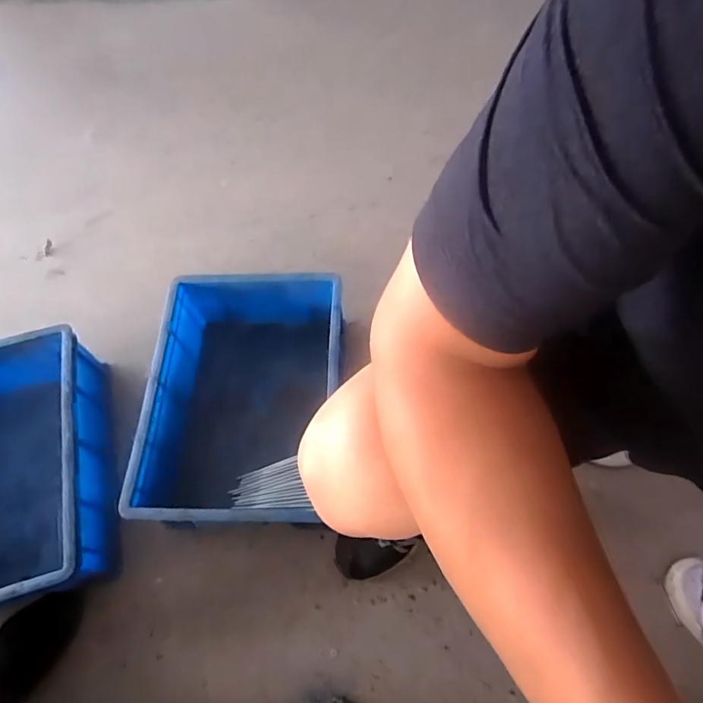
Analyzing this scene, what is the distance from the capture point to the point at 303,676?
667 millimetres

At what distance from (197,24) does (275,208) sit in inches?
33.22

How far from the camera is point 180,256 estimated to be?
102.3cm

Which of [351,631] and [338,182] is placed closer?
[351,631]

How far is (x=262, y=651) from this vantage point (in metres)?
0.678

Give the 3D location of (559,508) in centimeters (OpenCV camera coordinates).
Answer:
(9.3, 7.0, 21.1)

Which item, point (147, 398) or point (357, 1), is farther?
point (357, 1)

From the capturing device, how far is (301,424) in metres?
0.854

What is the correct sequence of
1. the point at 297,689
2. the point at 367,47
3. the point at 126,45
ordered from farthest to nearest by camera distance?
the point at 126,45 > the point at 367,47 > the point at 297,689

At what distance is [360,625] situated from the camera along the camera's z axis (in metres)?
0.700

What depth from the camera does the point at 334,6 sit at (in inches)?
54.29

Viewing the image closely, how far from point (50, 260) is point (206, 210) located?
1.169ft

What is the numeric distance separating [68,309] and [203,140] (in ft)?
1.772

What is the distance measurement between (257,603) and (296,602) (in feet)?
0.193

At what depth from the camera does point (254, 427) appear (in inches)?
32.49

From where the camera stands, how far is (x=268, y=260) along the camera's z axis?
1.018 metres

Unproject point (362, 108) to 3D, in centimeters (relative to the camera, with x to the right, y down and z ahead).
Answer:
(2.8, -61.3, 118.5)

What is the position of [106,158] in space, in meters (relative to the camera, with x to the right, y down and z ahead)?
(-0.625, -0.493, 1.201)

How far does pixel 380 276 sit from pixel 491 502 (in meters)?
0.831

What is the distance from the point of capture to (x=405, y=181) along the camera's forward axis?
1.100 metres

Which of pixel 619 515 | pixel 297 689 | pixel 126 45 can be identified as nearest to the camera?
pixel 297 689

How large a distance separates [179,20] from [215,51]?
0.166 meters

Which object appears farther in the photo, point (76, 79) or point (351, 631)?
point (76, 79)
